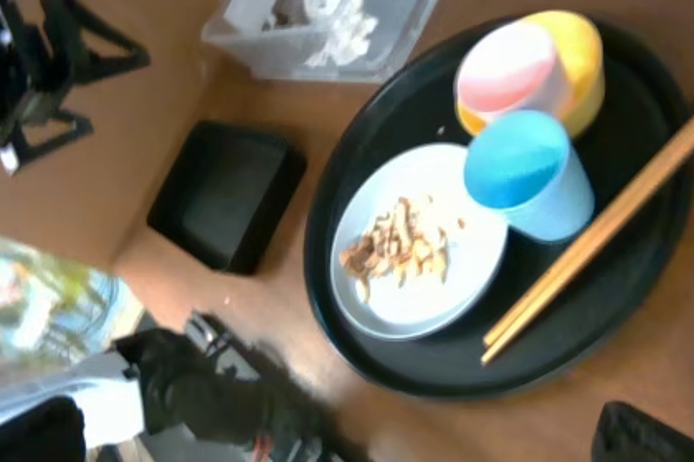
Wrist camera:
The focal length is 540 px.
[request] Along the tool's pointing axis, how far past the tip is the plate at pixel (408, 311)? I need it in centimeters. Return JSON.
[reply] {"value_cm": 32.5}
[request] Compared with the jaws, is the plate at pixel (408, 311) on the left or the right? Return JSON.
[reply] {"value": "right"}
